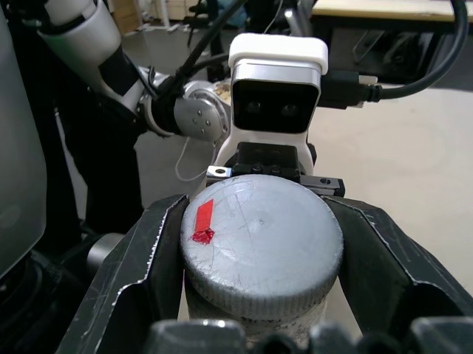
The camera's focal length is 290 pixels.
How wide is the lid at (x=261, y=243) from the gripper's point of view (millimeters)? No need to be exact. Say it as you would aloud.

Forty-three millimetres.

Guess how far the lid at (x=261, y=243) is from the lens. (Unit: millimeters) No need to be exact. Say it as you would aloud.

Seventy-eight millimetres.

